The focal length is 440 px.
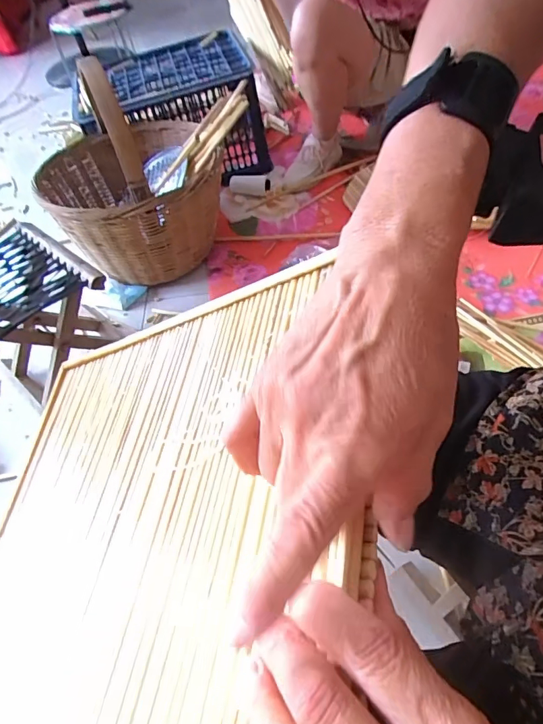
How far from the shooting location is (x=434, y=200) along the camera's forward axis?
0.183m

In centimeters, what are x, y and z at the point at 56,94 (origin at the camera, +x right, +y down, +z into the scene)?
(-80.9, -100.7, 165.2)

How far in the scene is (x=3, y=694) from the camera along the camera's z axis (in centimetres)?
31.5

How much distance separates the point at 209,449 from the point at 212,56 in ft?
3.446

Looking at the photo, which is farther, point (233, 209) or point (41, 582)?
point (233, 209)

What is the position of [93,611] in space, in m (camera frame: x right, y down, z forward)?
(-0.118, 0.165, 0.290)

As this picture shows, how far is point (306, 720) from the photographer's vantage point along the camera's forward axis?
14.2 cm

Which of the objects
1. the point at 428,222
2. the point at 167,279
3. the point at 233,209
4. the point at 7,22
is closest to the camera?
the point at 428,222

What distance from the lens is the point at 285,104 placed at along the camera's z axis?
1.272 metres

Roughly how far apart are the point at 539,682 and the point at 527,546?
0.075 m

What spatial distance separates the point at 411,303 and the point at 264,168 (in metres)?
1.198

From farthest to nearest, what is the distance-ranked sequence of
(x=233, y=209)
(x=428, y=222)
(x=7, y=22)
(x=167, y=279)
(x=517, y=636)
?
(x=7, y=22) > (x=233, y=209) > (x=167, y=279) > (x=517, y=636) > (x=428, y=222)

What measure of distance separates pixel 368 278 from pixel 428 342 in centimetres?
3.6

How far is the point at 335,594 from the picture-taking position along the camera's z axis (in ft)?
0.563

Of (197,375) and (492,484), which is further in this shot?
(197,375)

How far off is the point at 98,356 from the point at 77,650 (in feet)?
1.026

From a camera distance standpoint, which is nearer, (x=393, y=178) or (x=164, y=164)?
(x=393, y=178)

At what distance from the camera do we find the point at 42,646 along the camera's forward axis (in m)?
0.310

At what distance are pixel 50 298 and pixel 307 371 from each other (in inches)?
26.27

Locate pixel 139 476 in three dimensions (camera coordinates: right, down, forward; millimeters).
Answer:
(-104, 90, 344)

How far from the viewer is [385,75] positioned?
43.03 inches

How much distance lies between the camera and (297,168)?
1180 millimetres

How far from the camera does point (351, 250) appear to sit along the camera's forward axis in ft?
0.633
